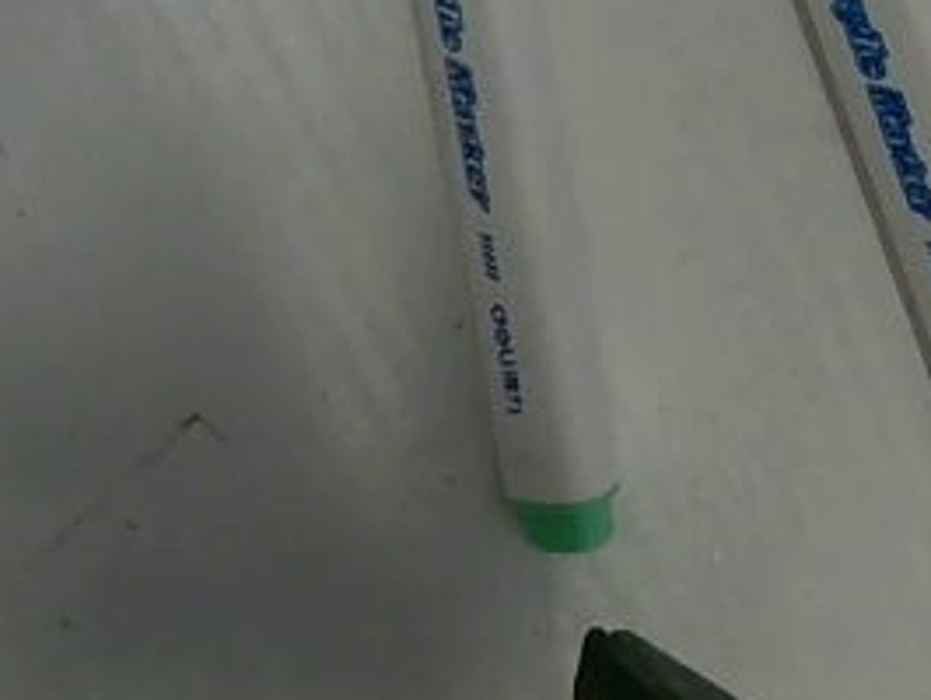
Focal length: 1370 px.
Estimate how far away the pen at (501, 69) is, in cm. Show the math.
True span: about 1.3 cm
Edges: (431, 83), (548, 61)
Span in the image = sqrt((548 - 431)^2 + (83 - 61)^2) = 119 px
Distance = focal length * true span / span in the image = 1370 * 1.3 / 119 = 15.0 cm
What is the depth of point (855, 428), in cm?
16.1
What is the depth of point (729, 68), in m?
0.154
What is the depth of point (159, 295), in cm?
15.5
